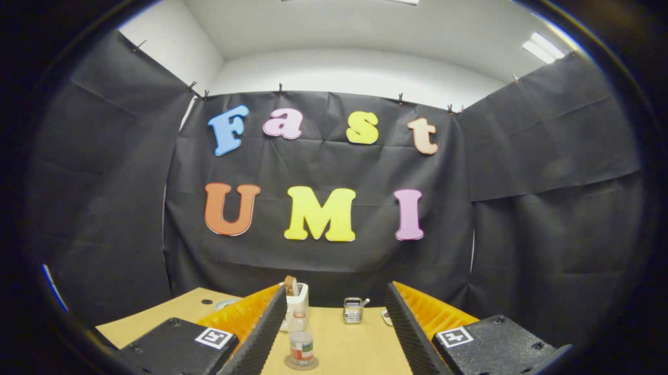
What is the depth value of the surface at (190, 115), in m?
1.254 m.
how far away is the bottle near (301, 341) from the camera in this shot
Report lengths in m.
0.378 m.
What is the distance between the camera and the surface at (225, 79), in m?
1.522 m.
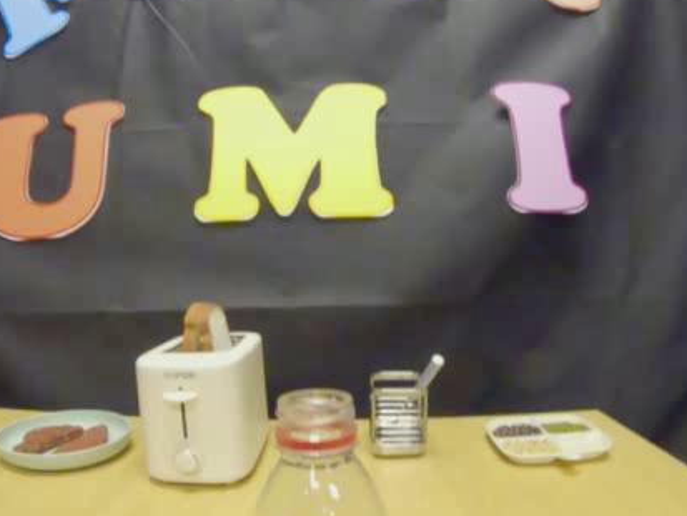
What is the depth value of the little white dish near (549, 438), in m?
0.607 m.
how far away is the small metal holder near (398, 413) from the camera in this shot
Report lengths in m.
0.658 m.
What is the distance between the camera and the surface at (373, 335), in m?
0.912 m.
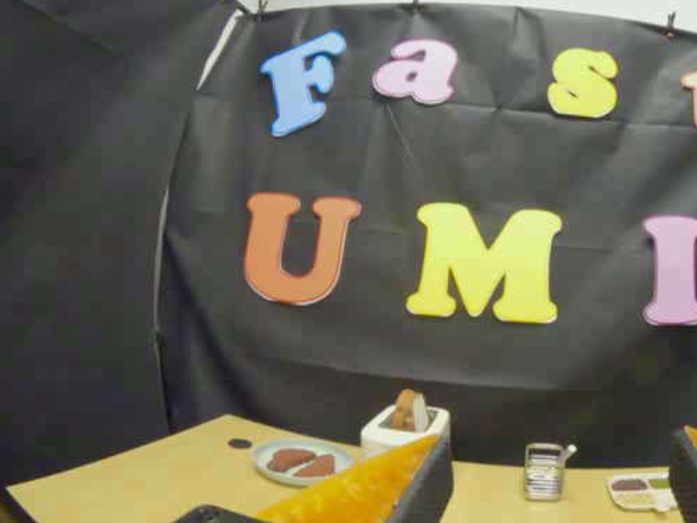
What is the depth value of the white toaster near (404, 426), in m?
0.763 m.
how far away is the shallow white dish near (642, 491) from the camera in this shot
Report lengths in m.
0.586 m.
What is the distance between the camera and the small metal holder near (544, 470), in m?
0.680 m.
